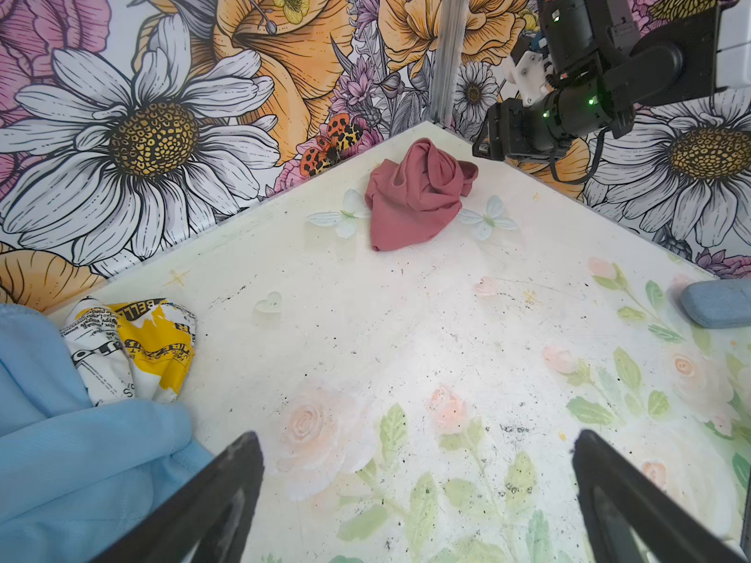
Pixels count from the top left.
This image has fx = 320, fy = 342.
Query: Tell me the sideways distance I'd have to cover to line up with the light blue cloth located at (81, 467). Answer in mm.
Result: left 238 mm
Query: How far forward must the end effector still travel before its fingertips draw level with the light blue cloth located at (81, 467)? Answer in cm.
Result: 8.3 cm
